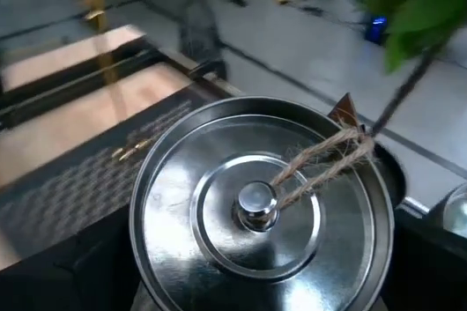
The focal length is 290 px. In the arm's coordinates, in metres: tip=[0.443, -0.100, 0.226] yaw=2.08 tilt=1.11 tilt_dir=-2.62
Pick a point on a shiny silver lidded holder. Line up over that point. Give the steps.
Shiny silver lidded holder: at (256, 207)
Spot straight below the gripper: (257, 208)
Offset right in the image ≈ -0.003 m
Offset up in the image ≈ -0.016 m
Image right, in the arm's axes = (cos(yaw), sin(yaw)) = (cos(2.08), sin(2.08)) = (-0.487, 0.873)
Image up, in the arm's axes = (-sin(yaw), cos(yaw)) = (-0.873, -0.487)
Move = offset right × image right + offset up × image up = -0.003 × (-0.487, 0.873) + (-0.016) × (-0.873, -0.487) = (0.015, 0.005) m
New position = tip + move = (0.443, -0.100) + (0.015, 0.005) = (0.458, -0.095) m
Distance to move = √(0.015² + 0.005²) = 0.016 m
Lined up already (within 0.02 m)? 0.016 < 0.02, so yes
